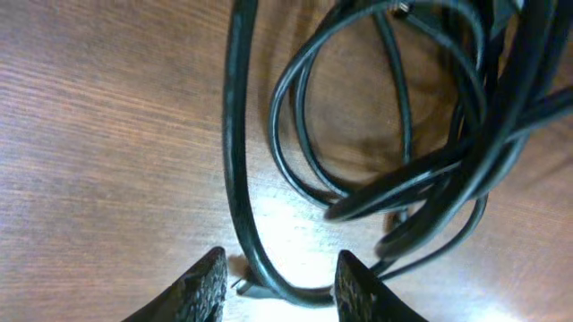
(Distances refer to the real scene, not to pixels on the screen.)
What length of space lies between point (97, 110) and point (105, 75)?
0.61 inches

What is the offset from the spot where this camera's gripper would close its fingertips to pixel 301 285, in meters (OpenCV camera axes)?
(0.011, 0.058, 0.119)

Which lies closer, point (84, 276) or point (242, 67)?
point (242, 67)

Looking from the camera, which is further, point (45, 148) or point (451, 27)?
point (451, 27)

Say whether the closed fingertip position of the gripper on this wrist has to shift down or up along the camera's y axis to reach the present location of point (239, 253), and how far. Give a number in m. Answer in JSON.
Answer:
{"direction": "down", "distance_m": 0.024}

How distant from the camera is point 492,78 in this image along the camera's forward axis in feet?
0.559

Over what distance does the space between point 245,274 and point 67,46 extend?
15.4cm

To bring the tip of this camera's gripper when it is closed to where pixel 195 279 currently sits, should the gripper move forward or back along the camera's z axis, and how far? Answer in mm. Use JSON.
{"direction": "back", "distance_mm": 26}

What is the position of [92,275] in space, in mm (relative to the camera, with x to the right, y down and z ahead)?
(-106, 62, 157)

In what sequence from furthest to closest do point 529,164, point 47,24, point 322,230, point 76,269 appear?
point 529,164
point 322,230
point 76,269
point 47,24

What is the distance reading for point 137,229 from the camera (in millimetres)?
152

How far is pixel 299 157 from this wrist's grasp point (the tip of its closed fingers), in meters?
0.078

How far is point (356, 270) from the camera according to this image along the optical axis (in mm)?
77

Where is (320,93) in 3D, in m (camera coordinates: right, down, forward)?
(0.017, -0.035, 0.150)

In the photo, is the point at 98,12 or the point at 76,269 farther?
the point at 76,269

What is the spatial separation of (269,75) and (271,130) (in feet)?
0.087

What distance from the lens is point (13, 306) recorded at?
0.150 metres

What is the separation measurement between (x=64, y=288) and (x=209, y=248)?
0.256 feet

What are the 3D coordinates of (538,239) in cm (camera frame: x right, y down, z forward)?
(26.3, 8.1, 30.1)

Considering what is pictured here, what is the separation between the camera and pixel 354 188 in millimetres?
187

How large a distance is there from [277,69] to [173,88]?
0.159 feet

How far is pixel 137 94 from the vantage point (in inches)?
4.88

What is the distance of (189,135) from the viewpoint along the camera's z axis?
0.139 m

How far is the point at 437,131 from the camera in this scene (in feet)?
0.616

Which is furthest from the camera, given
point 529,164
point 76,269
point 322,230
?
point 529,164

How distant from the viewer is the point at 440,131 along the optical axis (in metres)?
0.189

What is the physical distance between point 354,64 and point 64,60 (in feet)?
0.415
